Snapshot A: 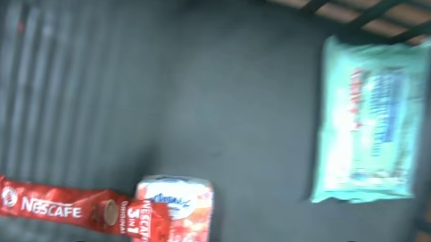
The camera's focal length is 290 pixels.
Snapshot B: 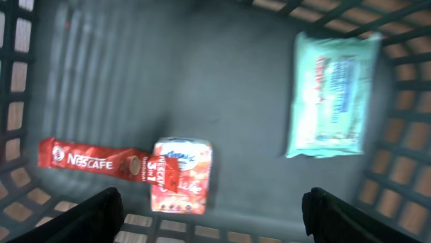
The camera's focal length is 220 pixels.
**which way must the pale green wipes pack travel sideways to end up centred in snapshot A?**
Left

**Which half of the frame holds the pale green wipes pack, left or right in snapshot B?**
Right

